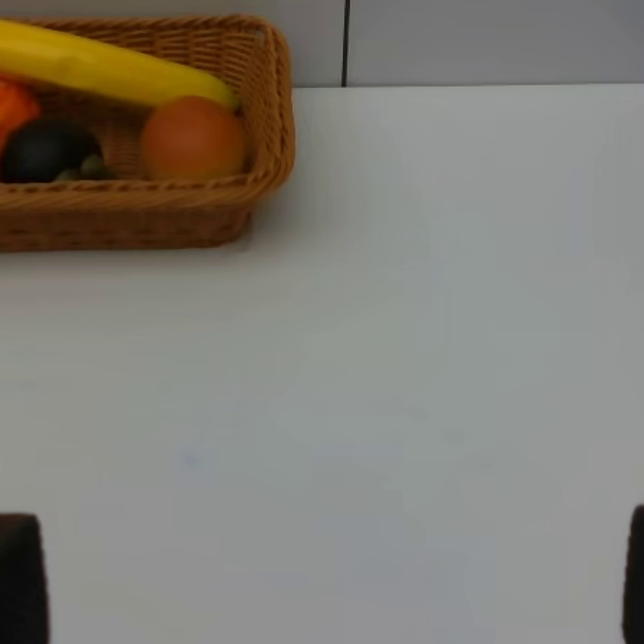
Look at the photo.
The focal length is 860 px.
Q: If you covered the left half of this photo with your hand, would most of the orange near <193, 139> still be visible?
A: no
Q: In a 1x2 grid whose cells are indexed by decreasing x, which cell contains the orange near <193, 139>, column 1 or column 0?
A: column 1
